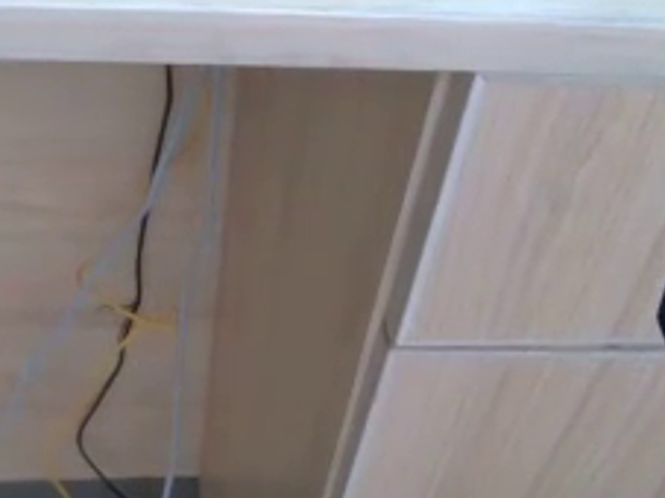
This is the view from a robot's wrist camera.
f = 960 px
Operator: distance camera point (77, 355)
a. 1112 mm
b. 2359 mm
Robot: a
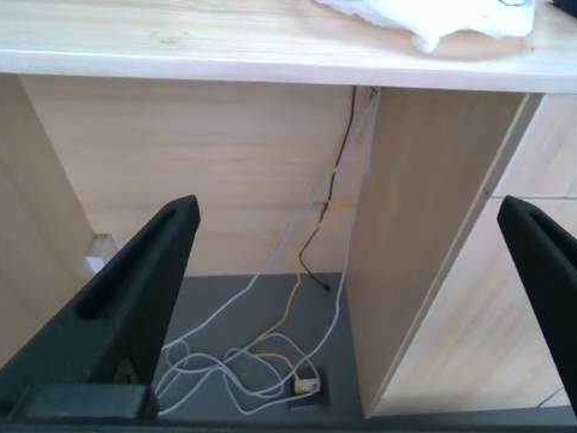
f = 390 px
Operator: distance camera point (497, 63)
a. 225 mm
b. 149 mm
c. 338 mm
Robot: c
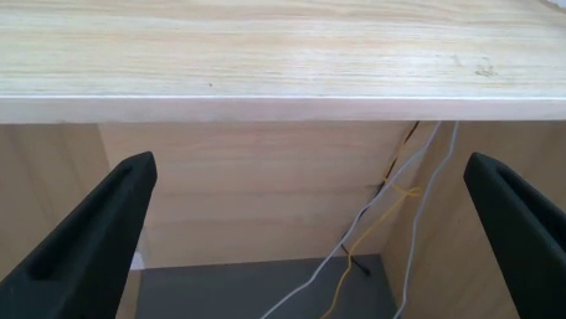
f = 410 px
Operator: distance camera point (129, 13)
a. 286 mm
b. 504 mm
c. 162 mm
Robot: a
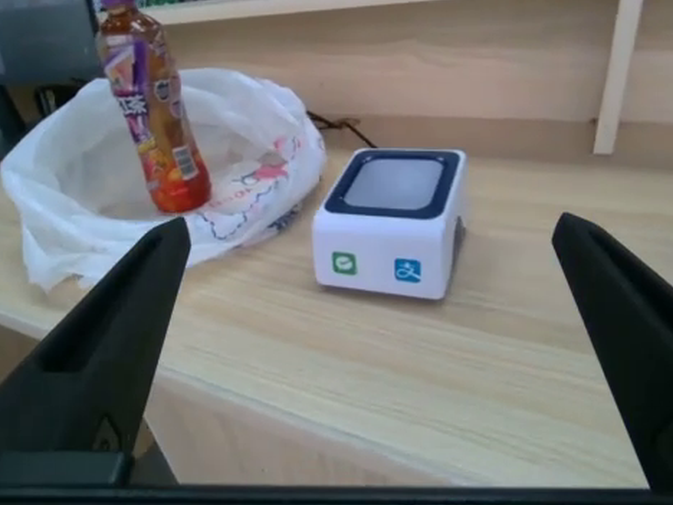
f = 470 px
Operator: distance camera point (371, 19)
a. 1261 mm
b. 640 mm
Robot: b
